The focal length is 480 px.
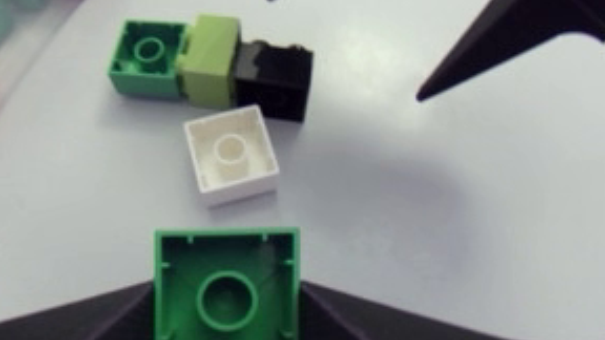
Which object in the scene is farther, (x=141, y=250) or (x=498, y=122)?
(x=498, y=122)

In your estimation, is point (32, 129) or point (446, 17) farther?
point (446, 17)

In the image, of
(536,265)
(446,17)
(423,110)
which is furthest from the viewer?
(446,17)

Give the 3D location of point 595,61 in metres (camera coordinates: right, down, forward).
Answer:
(0.186, -0.065, 0.253)

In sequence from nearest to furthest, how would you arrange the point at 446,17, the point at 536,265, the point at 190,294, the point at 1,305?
the point at 190,294 → the point at 1,305 → the point at 536,265 → the point at 446,17

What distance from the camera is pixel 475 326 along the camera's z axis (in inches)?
7.54

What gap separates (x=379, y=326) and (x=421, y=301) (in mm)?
133

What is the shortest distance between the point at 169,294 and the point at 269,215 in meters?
0.104

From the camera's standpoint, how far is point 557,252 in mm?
207

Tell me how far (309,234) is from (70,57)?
15.2cm

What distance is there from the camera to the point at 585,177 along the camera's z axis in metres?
0.223

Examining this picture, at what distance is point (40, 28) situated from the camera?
8.19 inches

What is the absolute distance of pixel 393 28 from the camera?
244 millimetres

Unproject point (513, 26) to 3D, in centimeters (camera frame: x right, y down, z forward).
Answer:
(7.1, -4.6, 14.2)

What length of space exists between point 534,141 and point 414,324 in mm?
190

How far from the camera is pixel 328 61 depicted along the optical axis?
233mm

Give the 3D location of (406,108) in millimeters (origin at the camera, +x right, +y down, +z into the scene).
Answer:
(51, -30, 227)

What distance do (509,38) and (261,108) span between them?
0.111 m

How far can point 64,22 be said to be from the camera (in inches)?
8.94

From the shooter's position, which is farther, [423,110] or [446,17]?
[446,17]

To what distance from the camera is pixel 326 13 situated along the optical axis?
244mm

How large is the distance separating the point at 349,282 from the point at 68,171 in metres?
0.136

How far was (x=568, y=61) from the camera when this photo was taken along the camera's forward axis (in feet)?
0.819
